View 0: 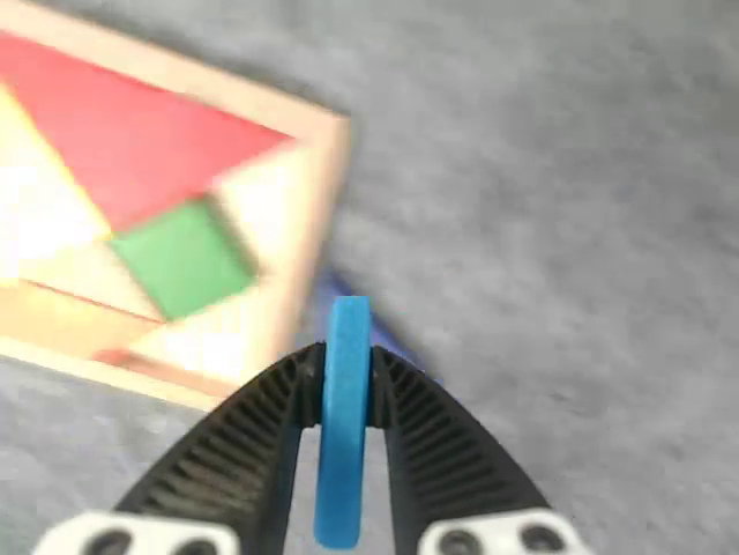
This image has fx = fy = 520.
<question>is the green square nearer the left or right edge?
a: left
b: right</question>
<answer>a</answer>
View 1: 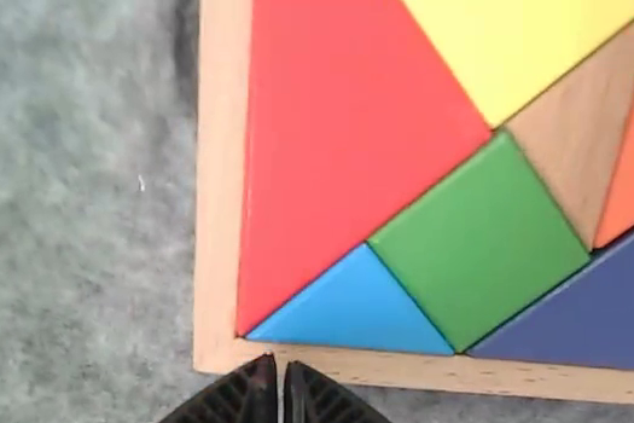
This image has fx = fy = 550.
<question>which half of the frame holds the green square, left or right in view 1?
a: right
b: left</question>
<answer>a</answer>
